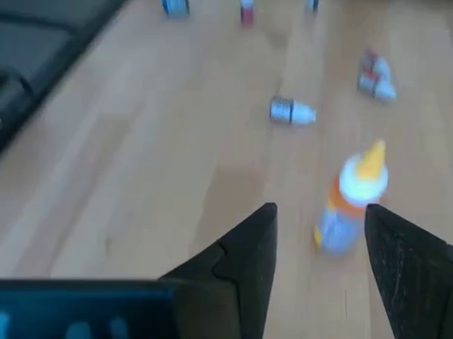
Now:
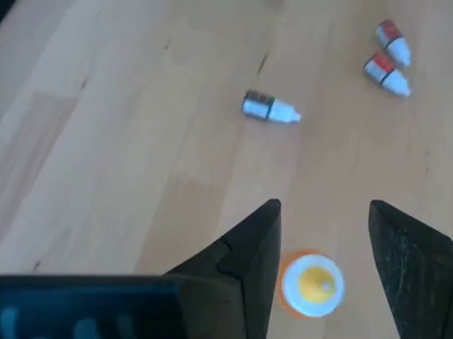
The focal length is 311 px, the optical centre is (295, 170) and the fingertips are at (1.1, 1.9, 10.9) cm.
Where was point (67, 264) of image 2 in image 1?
[132, 240]
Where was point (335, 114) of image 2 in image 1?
[342, 114]
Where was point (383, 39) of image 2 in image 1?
[367, 61]
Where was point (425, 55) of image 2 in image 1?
[402, 71]
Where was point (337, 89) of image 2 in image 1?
[340, 97]
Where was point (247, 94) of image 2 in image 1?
[271, 99]
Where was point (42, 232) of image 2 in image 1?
[110, 215]
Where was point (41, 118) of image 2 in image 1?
[105, 133]
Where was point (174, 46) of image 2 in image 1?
[207, 76]
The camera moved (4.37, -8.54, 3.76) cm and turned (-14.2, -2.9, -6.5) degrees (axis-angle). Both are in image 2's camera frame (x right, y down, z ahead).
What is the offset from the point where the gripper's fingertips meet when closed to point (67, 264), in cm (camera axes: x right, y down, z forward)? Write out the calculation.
Match in image 1: (132, 240)
Lens distortion: small
Without the rotation = (132, 240) rotated by (14.2, 2.9, 6.5) degrees = (152, 144)
Disparity in y = 144 - 264 = -120 px
Pixels from centre = 144 - 170 = -26 px
Depth = (focal length * move down - pixels from centre * move ahead) / disparity = (311 * (-8.54) - (-26) * 3.76) / (-120) = (-2655.94 - (-97.76)) / (-120) = -2558.18 / (-120) = 21.3 cm
Right of the camera ≈ -15.8 cm
Down from the camera ≈ 6.5 cm
From the fingertips = (right, down, depth) - fingertips = (-15.8, 6.5, 21.3) - (1.1, 1.9, 10.9) = (-16.9, 4.6, 10.4) cm
If I closed now, would that point be between the fingertips? no
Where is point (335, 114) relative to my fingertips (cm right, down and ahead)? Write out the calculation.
Match in image 1: (342, 114)
Lens distortion: small
Without the rotation = (342, 114) rotated by (14.2, 2.9, 6.5) degrees = (374, 35)
Disparity in y = 35 - 114 = -79 px
Pixels from centre = 35 - 170 = -135 px
Depth = (focal length * move down - pixels from centre * move ahead) / disparity = (311 * (-8.54) - (-135) * 3.76) / (-79) = (-2655.94 - (-507.6)) / (-79) = -2148.34 / (-79) = 27.2 cm
Right of the camera = (x - centre x) * depth / focal length = (335 - 295) * 27.2 / 311 = 3.5 cm
Down from the camera = (y - centre y) * depth / focal length = (114 - 170) * 27.2 / 311 = -4.9 cm
From the fingertips = (right, down, depth) - fingertips = (3.5, -4.9, 27.2) - (1.1, 1.9, 10.9) = (2.4, -6.8, 16.3) cm
If I closed now, would that point be between the fingertips? no
